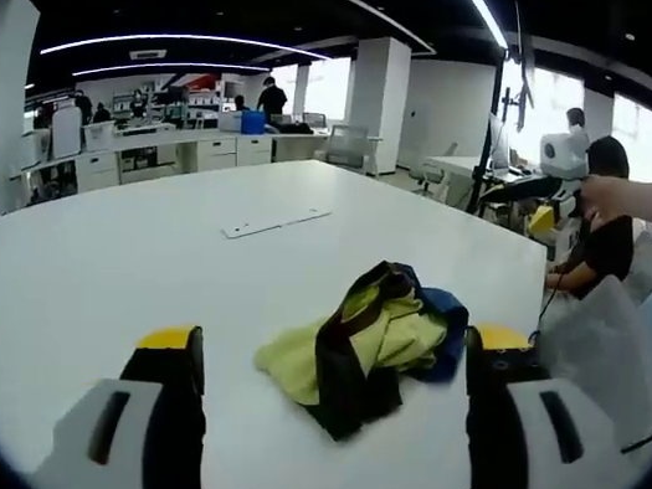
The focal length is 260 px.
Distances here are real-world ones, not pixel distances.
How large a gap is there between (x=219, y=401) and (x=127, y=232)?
47.4 cm

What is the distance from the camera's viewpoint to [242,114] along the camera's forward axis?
2442 mm

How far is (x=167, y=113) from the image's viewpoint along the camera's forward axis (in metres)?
4.32

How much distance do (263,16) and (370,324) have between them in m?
4.81

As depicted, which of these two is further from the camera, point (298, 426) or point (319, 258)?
point (319, 258)

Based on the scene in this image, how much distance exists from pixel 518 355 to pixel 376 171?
4.48m

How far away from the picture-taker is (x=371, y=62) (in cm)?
377.1

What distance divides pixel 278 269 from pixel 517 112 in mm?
1976

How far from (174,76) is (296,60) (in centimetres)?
321.2

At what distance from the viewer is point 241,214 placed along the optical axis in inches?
25.39

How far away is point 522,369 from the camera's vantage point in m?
0.07

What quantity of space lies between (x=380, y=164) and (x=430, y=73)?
2.29 m

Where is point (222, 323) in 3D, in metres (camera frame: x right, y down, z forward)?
(-0.138, 0.109, 0.324)

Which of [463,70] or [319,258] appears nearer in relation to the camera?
[319,258]

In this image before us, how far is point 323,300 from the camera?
15.45 inches

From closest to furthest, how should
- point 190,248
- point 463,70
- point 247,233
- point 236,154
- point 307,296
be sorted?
1. point 307,296
2. point 190,248
3. point 247,233
4. point 236,154
5. point 463,70

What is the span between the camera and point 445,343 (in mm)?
297

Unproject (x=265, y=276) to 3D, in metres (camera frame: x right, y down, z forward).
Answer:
(-0.102, 0.054, 0.432)

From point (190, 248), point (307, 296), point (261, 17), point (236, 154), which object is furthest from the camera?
point (261, 17)

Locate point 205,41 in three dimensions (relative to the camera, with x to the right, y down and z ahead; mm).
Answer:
(-2632, -4219, 3868)

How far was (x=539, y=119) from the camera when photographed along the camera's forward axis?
2904 millimetres

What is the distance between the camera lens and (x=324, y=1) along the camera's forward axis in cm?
249.0

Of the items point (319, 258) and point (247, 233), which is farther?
point (247, 233)
